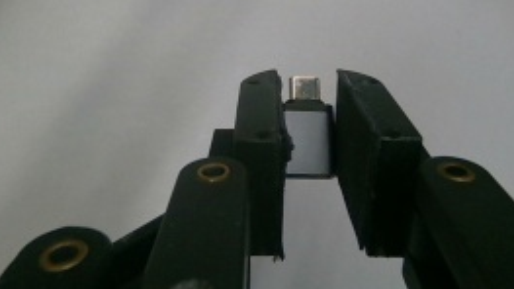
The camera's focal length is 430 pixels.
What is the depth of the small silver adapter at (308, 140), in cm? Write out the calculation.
Real span ≈ 2.4 cm
Edges: (308, 77), (308, 176)
Apparent span = 176 − 77 = 99 px
Depth = focal length × real span ÷ apparent span = 430 × 2.4 ÷ 99 = 10.4 cm
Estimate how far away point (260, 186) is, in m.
0.079
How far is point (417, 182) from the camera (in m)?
0.075
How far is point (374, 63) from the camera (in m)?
0.205
